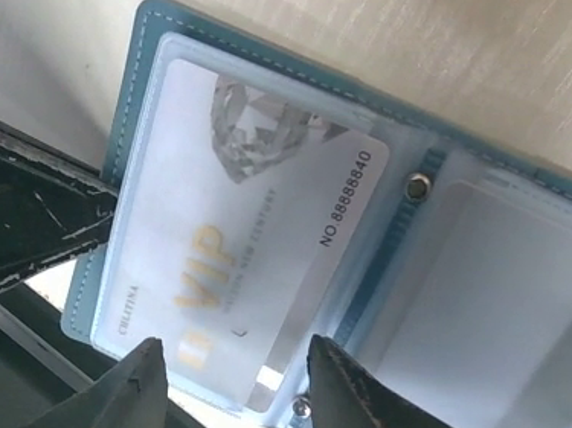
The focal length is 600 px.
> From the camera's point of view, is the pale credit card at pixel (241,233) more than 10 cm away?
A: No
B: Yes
B: Yes
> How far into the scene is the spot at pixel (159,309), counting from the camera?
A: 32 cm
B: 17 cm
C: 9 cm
B: 17 cm
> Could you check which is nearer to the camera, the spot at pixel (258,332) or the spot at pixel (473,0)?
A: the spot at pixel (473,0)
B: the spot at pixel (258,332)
A: the spot at pixel (473,0)
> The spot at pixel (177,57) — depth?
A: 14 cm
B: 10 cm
A: 14 cm
